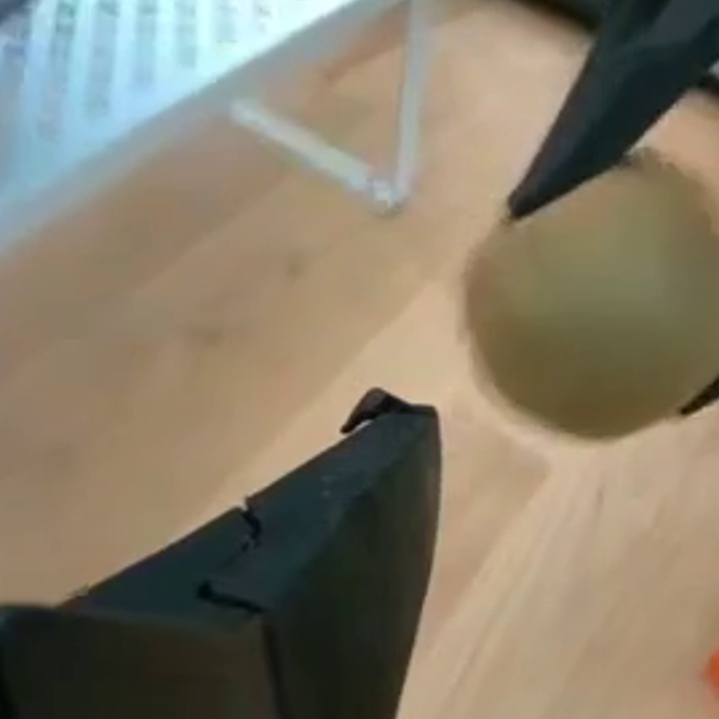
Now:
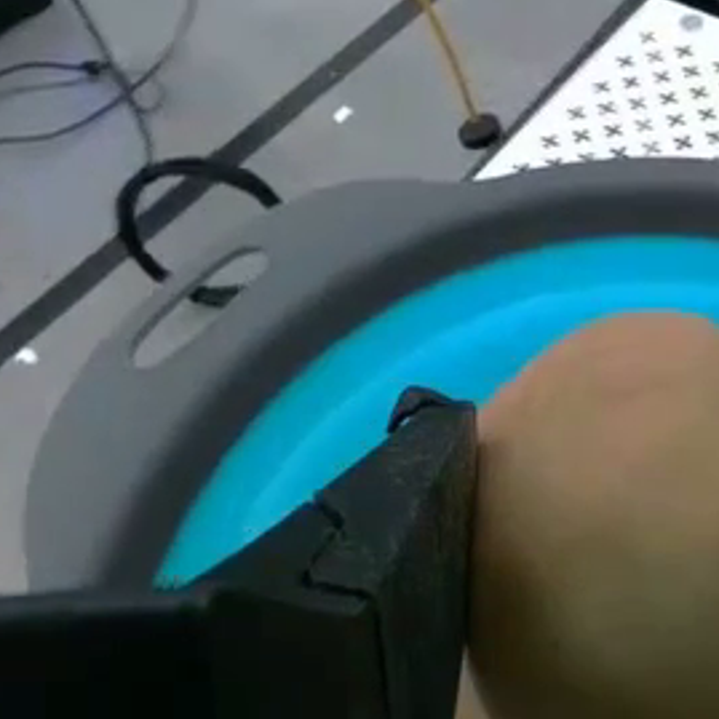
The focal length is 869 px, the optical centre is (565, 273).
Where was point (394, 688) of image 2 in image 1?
on the gripper
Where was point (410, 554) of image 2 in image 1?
on the gripper
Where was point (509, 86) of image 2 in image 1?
hidden
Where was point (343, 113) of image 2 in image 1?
out of view
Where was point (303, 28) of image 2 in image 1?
out of view
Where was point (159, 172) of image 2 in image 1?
out of view
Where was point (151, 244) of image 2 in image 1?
out of view
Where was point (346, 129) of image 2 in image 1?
out of view
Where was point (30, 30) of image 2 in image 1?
out of view
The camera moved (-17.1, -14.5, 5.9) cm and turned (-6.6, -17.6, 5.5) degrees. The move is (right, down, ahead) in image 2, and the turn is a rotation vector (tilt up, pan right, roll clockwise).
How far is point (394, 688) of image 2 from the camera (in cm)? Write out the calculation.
In image 1: it moves with the camera, so can't triangulate
Depth ~ 6.5 cm
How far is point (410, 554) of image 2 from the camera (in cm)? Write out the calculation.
In image 1: it moves with the camera, so can't triangulate
Depth ~ 6.8 cm
